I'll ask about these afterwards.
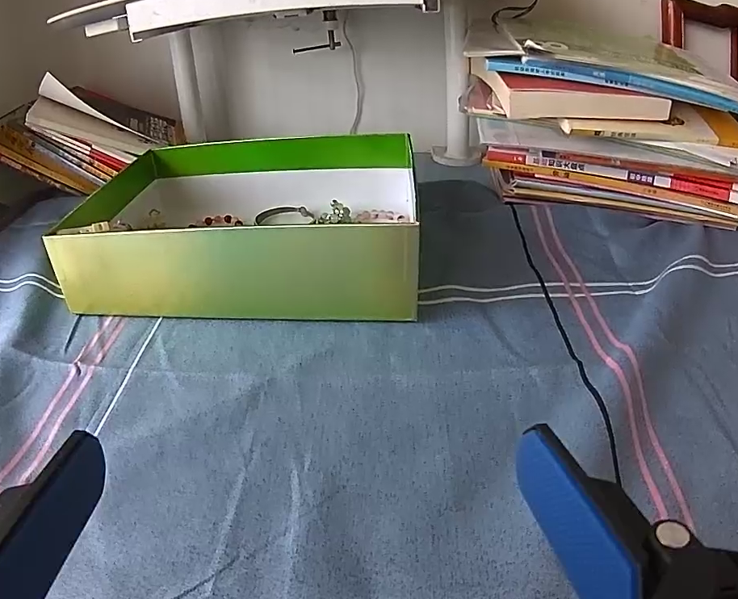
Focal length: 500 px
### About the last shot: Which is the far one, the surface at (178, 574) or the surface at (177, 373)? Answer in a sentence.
Measured from the camera, the farther of the surface at (178, 574) and the surface at (177, 373) is the surface at (177, 373).

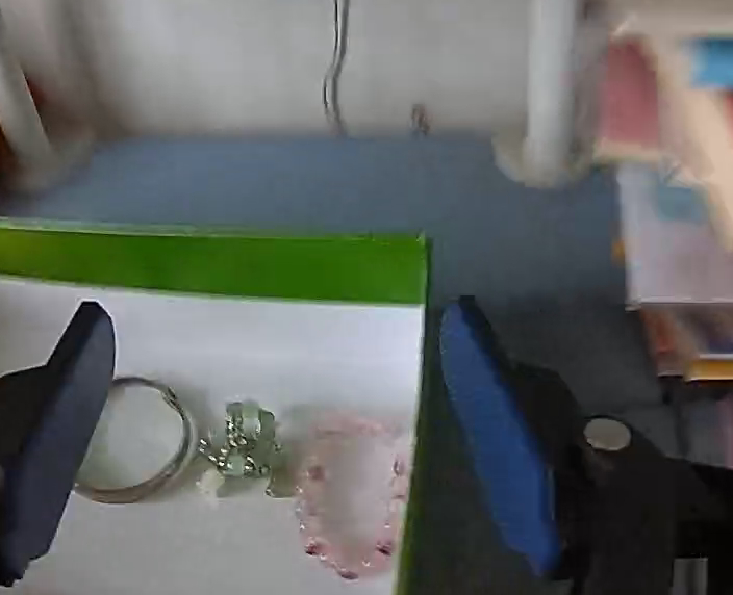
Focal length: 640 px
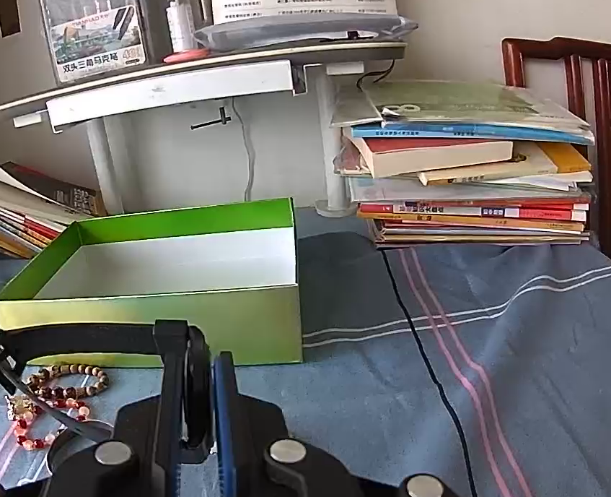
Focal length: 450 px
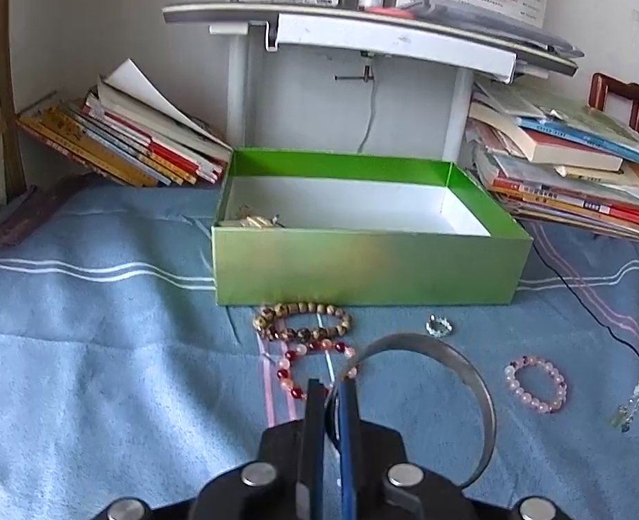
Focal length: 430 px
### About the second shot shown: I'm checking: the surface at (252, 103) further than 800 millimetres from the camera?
no

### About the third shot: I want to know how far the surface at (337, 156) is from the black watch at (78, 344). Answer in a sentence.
The distance separating the surface at (337, 156) and the black watch at (78, 344) is roughly 519 millimetres.

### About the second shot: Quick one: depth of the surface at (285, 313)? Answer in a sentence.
The surface at (285, 313) has a depth from the camera of 251 millimetres.

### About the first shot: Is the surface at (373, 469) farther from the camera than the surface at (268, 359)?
no

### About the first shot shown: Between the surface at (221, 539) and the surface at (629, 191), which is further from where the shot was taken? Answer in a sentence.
Between the surface at (629, 191) and the surface at (221, 539), the one lying at greater depth is the surface at (629, 191).

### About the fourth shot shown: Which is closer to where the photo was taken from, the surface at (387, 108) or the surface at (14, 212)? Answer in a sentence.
Out of the surface at (387, 108) and the surface at (14, 212), closest to the camera is the surface at (14, 212).

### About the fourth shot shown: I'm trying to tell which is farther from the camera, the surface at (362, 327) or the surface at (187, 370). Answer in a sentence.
Comparing how far the surface at (362, 327) and the surface at (187, 370) are from the camera, the farther is the surface at (362, 327).

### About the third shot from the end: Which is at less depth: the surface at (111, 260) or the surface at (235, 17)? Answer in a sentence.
Depth-wise, of the surface at (111, 260) and the surface at (235, 17), the nearer is the surface at (111, 260).

